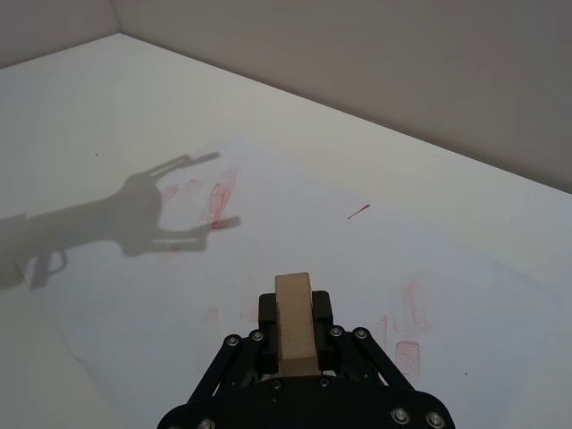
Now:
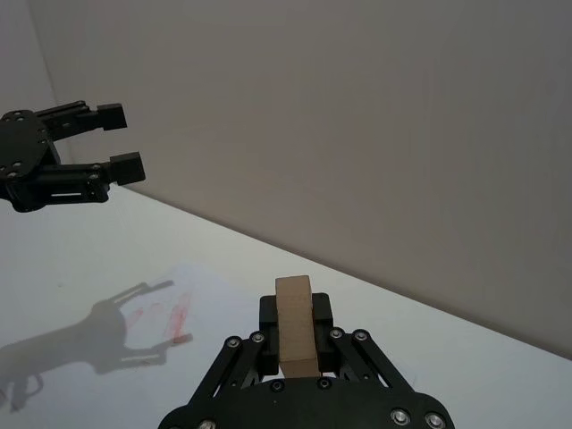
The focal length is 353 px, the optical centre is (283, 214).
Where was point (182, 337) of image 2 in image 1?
[223, 222]
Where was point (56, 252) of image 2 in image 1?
[93, 119]
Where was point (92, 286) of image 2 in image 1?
[127, 157]
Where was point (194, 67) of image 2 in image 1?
out of view
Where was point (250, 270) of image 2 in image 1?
[317, 143]
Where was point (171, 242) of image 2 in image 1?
[220, 109]
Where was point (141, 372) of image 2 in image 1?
[175, 258]
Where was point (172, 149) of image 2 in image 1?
out of view
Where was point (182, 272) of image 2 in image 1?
[231, 143]
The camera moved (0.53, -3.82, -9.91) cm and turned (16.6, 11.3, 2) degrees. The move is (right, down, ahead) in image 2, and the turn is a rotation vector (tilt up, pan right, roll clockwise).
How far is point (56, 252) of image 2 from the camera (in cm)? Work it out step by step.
In image 1: (93, 119)
Lens distortion: small
Without the rotation = (93, 119) rotated by (-16.6, -11.3, -2) degrees = (-2, 227)
Parallax in x = -2 − 56 = -58 px
Pixels from centre = -2 − 283 = -285 px
Depth = (focal length × move right − pixels from centre × move ahead) / parallax = (353 × 0.53 − (-285) × (-9.91)) / (-58) = (187.09 − 2824.35) / (-58) = -2637.26 / (-58) = 45.5 cm
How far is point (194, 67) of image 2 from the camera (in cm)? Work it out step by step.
In image 1: out of view, so can't triangulate
Depth ≈ 43.8 cm
